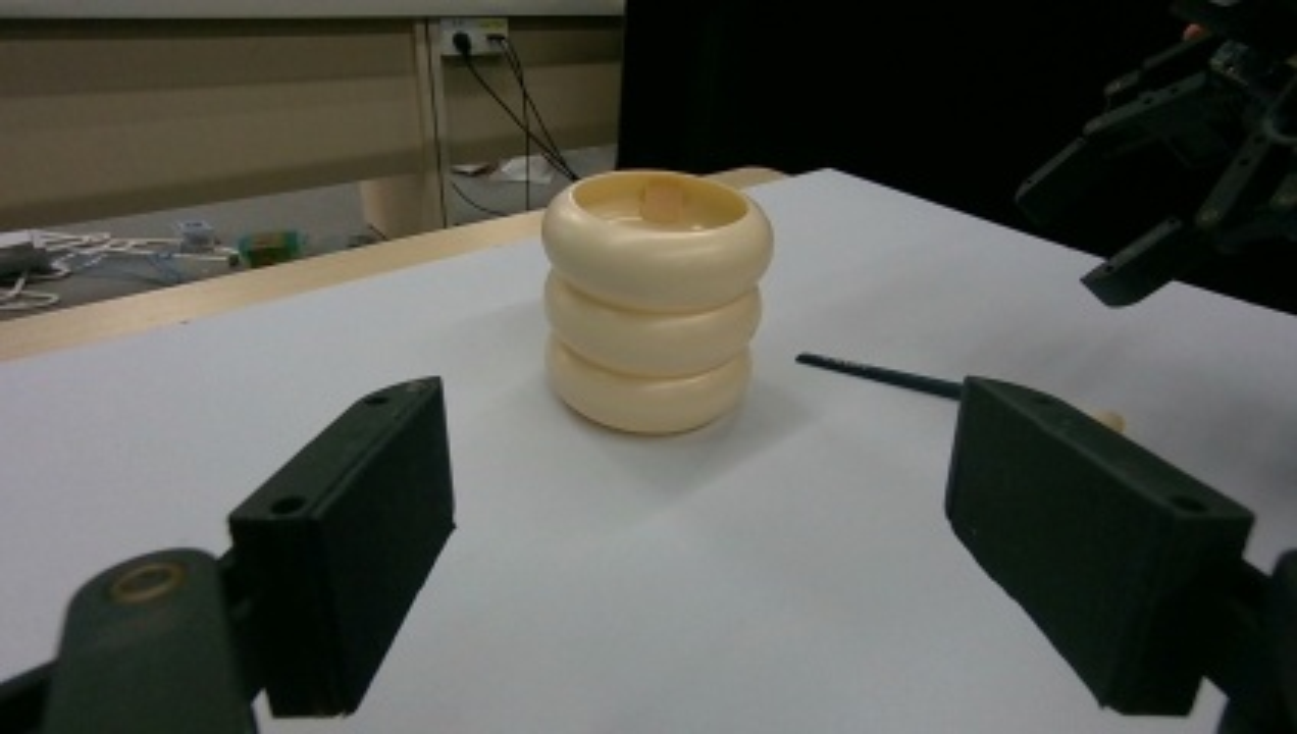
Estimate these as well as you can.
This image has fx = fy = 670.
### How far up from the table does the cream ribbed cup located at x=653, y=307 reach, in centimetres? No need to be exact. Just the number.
10

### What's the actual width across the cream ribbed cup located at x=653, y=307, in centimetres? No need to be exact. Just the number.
10

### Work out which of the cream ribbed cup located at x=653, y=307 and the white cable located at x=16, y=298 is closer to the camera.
cream ribbed cup

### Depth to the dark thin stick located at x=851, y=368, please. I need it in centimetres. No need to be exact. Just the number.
37

